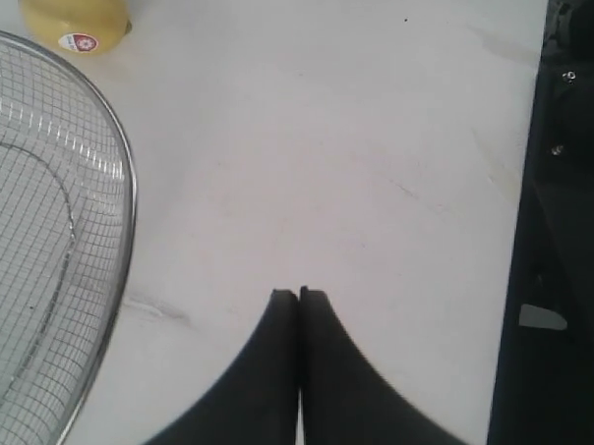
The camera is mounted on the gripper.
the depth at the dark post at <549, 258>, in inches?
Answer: The camera is 14.2in from the dark post at <549, 258>.
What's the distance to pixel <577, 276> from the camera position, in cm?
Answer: Around 35.9cm.
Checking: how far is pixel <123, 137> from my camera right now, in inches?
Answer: 10.3in from the camera.
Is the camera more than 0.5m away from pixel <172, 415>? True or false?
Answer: False
